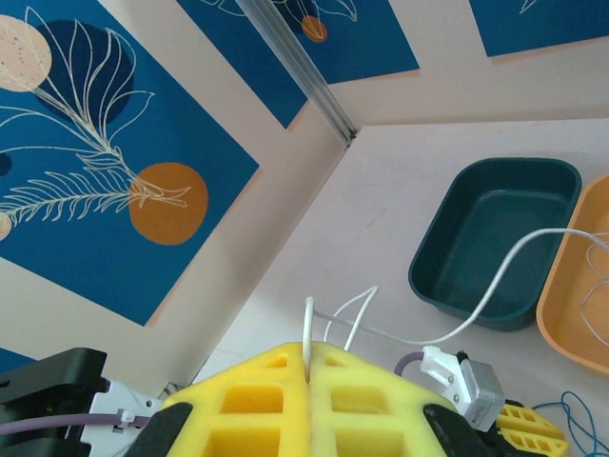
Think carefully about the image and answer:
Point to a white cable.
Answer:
(494, 285)

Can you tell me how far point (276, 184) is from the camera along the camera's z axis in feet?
2.873

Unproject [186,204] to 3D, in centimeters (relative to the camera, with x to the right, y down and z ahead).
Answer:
(-23.0, -4.8, 74.4)

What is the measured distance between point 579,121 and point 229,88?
619 mm

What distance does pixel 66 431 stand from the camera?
0.872 ft

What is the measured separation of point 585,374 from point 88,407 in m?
0.476

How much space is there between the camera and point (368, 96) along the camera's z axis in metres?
0.829

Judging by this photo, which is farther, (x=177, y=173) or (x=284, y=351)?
(x=177, y=173)

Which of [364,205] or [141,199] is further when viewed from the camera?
[364,205]

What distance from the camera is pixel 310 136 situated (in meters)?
0.917

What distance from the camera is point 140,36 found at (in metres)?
0.640

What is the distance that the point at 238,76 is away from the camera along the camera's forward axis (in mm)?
768

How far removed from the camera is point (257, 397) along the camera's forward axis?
0.073 m

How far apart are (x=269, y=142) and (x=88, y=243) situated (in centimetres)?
42.2

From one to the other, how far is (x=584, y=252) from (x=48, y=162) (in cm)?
77.4

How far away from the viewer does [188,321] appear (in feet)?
2.593

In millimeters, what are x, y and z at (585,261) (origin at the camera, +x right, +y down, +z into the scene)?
(345, 40, 451)

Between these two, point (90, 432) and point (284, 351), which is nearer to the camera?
point (284, 351)
